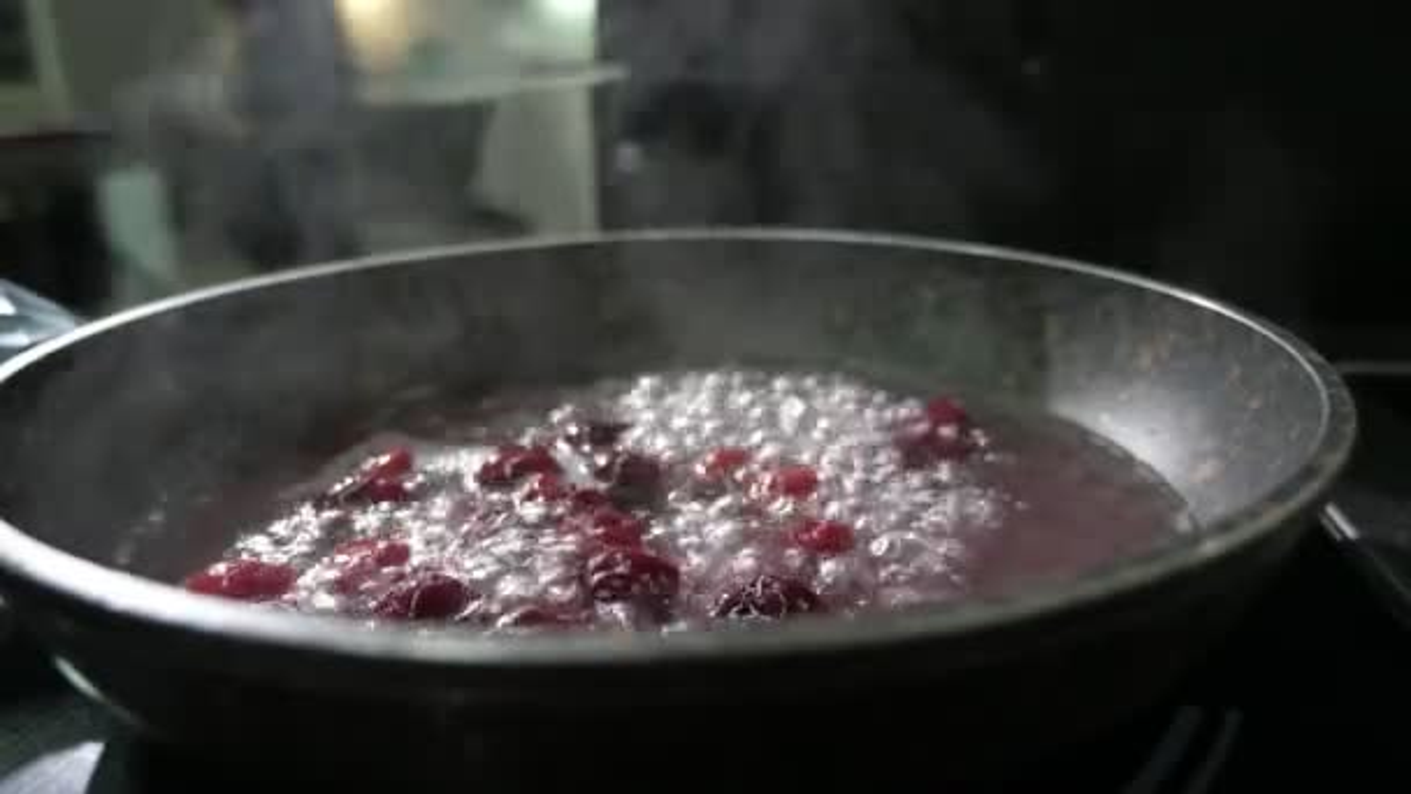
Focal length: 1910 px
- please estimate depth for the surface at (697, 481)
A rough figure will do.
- around 390 millimeters
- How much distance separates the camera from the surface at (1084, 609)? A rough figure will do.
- around 246 millimeters
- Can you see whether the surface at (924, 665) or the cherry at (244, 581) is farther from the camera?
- the cherry at (244, 581)
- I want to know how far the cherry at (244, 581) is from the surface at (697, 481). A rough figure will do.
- around 95 millimeters
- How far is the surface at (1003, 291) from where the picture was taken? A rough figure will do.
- around 449 millimeters
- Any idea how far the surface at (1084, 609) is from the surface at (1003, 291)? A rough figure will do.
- around 211 millimeters
